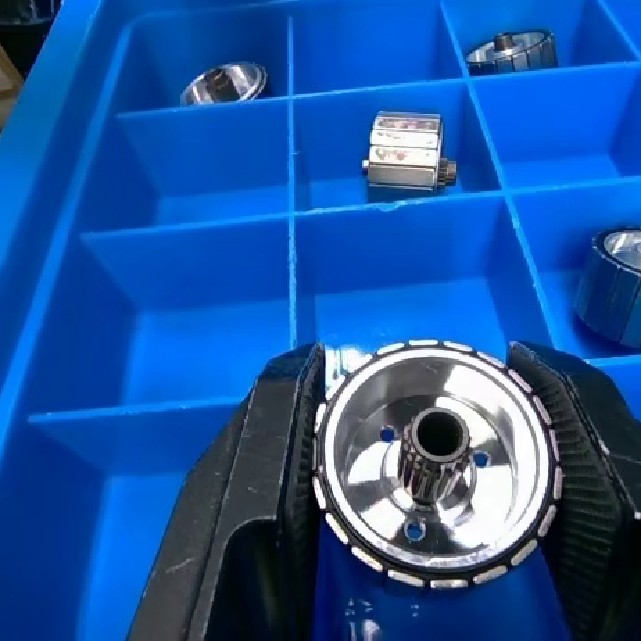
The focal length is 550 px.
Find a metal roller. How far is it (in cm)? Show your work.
Pixel: (436, 479)
Endpoints: (437, 342), (437, 588)
Apparent size = 588 − 342 = 246 px
Real size ≈ 3.6 cm
Depth = focal length × real size ÷ apparent size = 550 × 3.6 ÷ 246 = 8.0 cm
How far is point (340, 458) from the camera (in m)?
0.08
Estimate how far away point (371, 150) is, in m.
0.15
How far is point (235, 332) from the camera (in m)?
0.15
